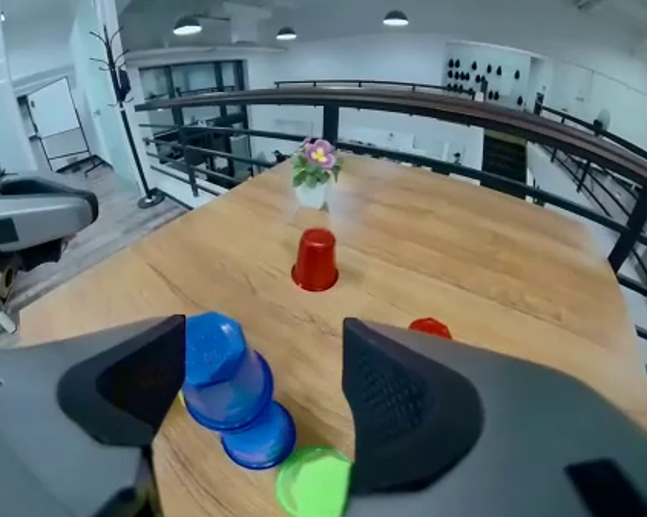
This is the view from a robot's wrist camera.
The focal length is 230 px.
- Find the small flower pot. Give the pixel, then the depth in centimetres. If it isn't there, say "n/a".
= (310,167), 42.4 cm
